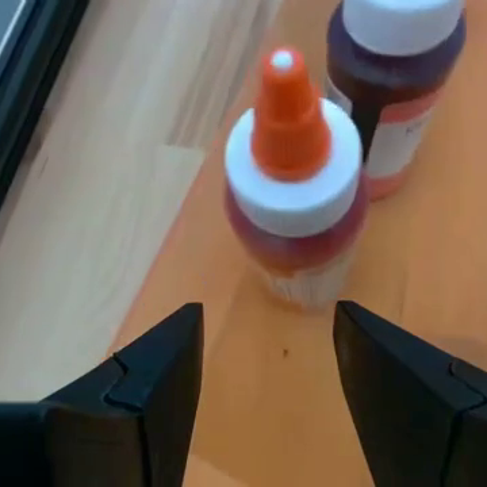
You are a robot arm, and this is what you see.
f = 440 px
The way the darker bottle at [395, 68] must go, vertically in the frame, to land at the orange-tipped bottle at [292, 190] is down.
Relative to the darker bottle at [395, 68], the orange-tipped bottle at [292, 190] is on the left in the image.
